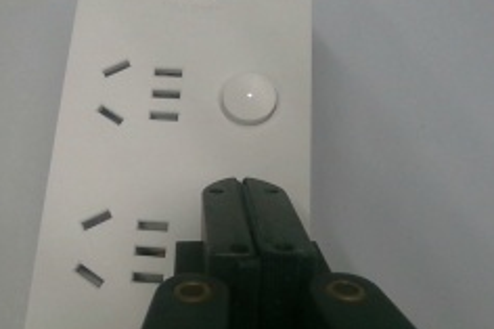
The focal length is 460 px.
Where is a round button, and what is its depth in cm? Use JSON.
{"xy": [250, 97], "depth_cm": 12.0}
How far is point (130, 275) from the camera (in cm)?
11.0
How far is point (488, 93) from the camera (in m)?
0.156
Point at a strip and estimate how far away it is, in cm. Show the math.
Location: (187, 32)
Endpoints: (54, 137), (310, 179)
Size in pixels = sqrt((310 - 54)^2 + (179 - 137)^2) = 259 px
Physical size: about 6.8 cm
Depth = focal length * physical size / size in pixels = 460 * 6.8 / 259 = 12.1 cm
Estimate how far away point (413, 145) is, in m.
0.151
